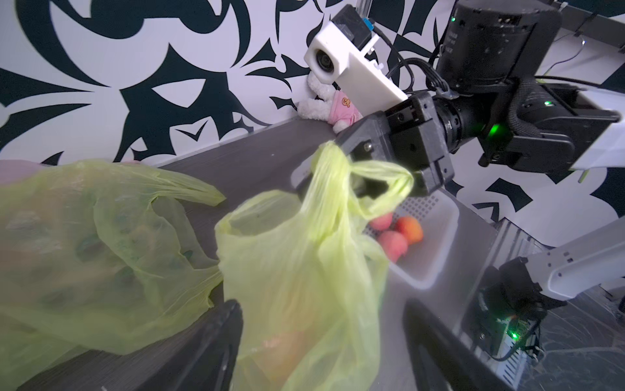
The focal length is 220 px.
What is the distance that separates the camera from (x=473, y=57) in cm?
17.0

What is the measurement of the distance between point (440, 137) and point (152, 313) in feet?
1.476

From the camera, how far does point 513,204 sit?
2.224 ft

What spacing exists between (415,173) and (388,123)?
0.045 m

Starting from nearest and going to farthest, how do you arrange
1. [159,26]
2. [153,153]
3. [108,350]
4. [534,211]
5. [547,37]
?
[547,37] < [108,350] < [159,26] < [153,153] < [534,211]

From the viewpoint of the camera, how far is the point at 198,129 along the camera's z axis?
61.9 cm

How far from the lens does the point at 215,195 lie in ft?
1.704

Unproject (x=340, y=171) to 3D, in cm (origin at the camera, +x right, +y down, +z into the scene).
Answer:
(1.5, -1.1, 15.0)

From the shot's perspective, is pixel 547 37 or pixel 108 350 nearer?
pixel 547 37

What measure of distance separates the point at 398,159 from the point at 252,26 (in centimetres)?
58.9

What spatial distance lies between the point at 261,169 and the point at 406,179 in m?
0.519

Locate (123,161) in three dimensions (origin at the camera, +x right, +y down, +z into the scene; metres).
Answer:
(-0.472, -0.059, 0.528)

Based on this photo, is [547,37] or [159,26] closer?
[547,37]

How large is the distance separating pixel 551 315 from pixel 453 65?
656mm

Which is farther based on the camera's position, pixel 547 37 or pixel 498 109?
pixel 498 109

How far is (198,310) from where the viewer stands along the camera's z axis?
0.370m

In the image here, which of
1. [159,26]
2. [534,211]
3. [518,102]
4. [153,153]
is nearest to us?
[518,102]

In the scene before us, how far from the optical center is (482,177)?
707mm

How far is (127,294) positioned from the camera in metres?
0.358

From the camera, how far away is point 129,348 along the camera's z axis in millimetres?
306

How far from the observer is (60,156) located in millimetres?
441

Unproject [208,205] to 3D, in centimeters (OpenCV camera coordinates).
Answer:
(-26.1, 3.9, 51.9)

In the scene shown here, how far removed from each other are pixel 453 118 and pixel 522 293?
39.9 centimetres
